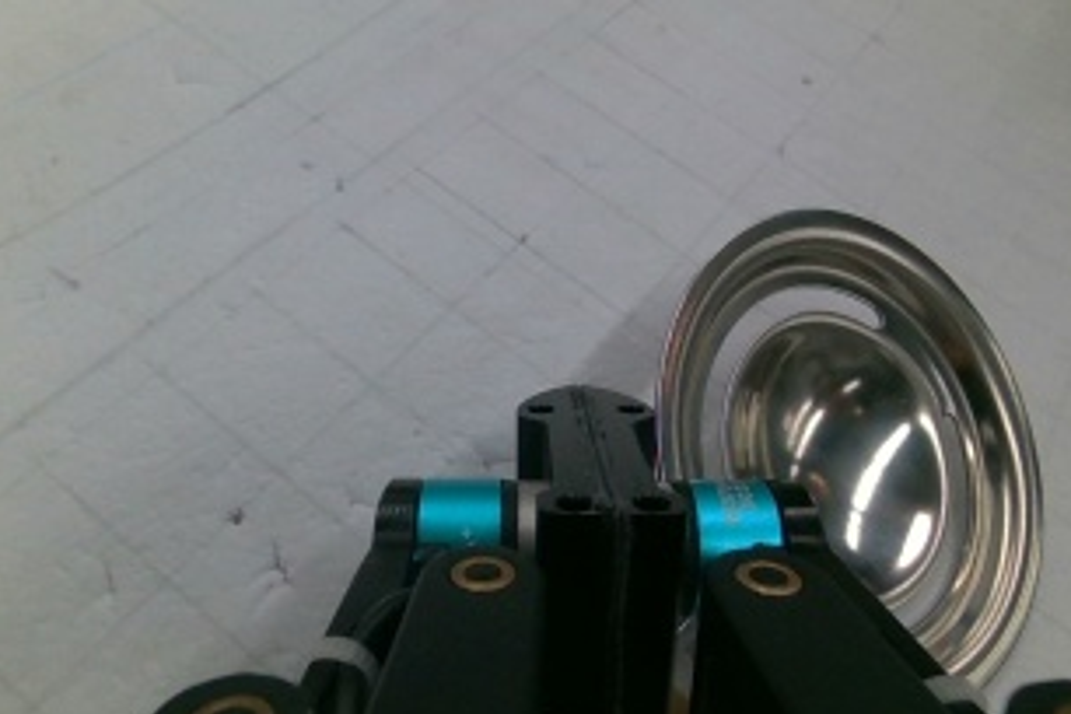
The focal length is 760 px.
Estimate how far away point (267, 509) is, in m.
0.104
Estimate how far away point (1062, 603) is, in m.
0.121
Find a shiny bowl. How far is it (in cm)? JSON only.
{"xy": [834, 386], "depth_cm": 11.0}
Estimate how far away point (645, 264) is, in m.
0.138
